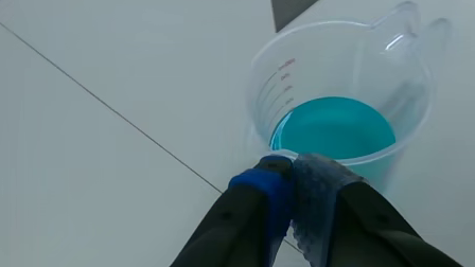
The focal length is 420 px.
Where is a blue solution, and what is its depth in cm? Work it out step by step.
Pixel: (334, 127)
Edge pixels: (276, 128), (391, 128)
Apparent span = 391 - 276 = 115 px
Actual span ≈ 7.1 cm
Depth = focal length · actual span / apparent span = 420 · 7.1 / 115 = 25.9 cm
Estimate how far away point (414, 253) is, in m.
0.078
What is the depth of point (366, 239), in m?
0.088
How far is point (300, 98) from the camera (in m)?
0.276
